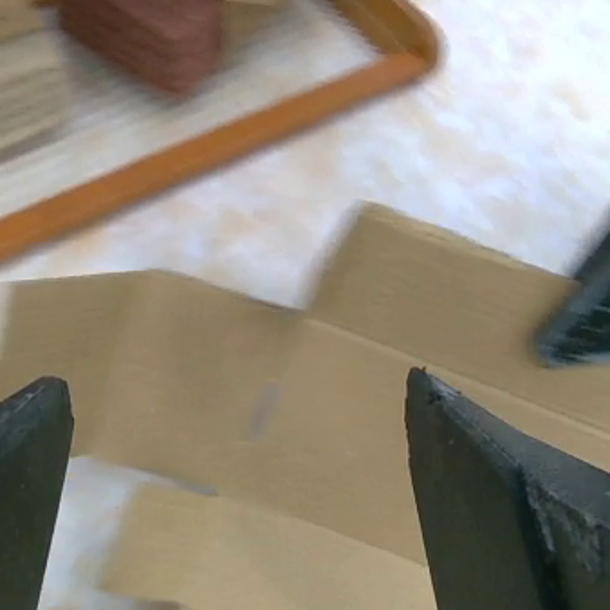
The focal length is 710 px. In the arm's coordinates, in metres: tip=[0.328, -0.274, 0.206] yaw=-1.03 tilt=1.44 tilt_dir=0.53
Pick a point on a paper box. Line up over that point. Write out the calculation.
Paper box: pixel (258, 403)
Spot straight below the gripper: (204, 568)
Gap right in the picture ≈ 0.016 m
Gap up in the picture ≈ 0.043 m
Picture right, in the arm's axes = (cos(yaw), sin(yaw)) = (cos(-1.03), sin(-1.03)) = (0.515, -0.857)
Picture up, in the arm's axes = (-sin(yaw), cos(yaw)) = (0.857, 0.515)
Move = gap right * picture right + gap up * picture up = 0.016 * (0.515, -0.857) + 0.043 * (0.857, 0.515) = (0.045, 0.008) m
Target = tip + move = (0.328, -0.274) + (0.045, 0.008) = (0.373, -0.266) m
Distance to move = sqrt(0.045^2 + 0.008^2) = 0.046 m
Lined up before the move (within 0.02 m)? 0.046 >= 0.02, so no
